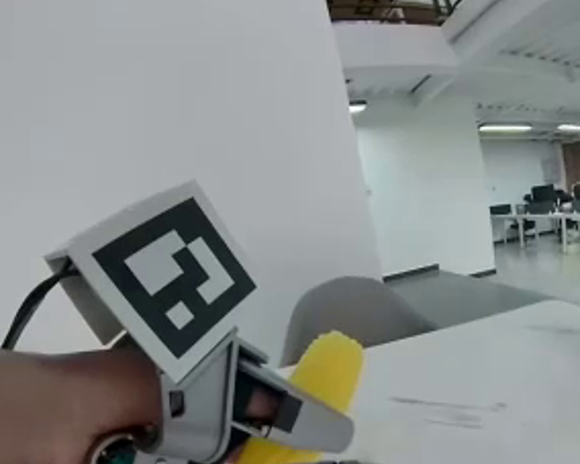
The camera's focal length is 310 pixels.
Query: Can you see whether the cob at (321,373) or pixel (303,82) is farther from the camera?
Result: Pixel (303,82)
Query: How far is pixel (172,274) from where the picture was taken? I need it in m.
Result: 0.12 m
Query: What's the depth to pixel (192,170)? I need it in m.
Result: 1.24 m
